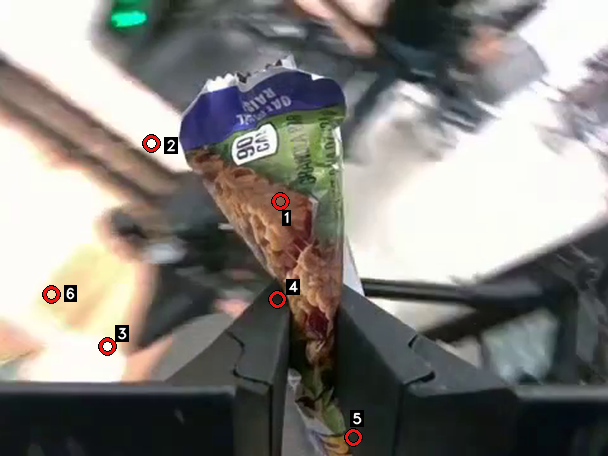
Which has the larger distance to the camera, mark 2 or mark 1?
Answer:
Mark 2.
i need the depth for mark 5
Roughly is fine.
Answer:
8 cm.
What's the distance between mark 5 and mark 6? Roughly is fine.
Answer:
43 cm.
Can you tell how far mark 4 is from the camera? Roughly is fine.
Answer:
9 cm.
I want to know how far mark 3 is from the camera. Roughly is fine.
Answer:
42 cm.
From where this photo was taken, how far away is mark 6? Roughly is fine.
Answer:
41 cm.
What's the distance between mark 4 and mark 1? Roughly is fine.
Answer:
2 cm.
